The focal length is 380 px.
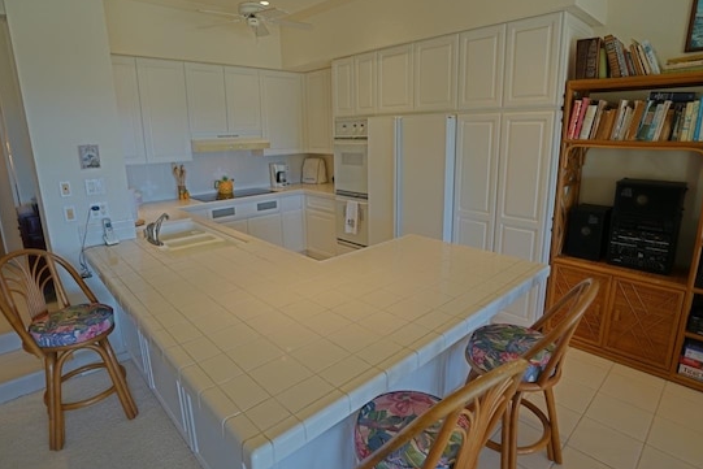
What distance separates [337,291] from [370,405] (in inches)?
19.4

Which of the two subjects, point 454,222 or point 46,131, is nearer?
point 46,131

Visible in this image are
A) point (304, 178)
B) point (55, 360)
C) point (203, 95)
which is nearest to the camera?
point (55, 360)

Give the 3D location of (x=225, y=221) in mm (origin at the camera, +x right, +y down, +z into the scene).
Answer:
(-1332, -143, 4007)

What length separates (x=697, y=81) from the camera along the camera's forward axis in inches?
88.1

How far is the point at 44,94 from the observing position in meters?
2.17

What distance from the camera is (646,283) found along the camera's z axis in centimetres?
246

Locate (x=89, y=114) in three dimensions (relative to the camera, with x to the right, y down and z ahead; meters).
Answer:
(-1.64, -0.75, 2.34)

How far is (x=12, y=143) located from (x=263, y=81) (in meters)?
2.45

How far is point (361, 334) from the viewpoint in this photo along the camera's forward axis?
1.32 m

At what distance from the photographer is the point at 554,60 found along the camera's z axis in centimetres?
248

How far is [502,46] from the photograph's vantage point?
2652mm

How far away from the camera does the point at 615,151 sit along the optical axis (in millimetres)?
2798

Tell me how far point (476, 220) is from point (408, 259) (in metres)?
1.28

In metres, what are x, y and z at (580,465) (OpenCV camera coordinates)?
(1.09, 1.10, 1.87)

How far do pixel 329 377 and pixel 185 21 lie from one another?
3.86 metres

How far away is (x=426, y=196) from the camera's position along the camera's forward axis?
10.8ft

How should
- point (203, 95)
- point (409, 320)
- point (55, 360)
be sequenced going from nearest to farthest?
point (409, 320) → point (55, 360) → point (203, 95)

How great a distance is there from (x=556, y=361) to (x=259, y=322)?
115 cm

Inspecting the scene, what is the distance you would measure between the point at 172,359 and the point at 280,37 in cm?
417

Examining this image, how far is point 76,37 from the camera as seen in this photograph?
2.22 metres

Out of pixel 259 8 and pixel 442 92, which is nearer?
pixel 259 8

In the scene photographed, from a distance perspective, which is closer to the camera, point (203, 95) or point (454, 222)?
point (454, 222)
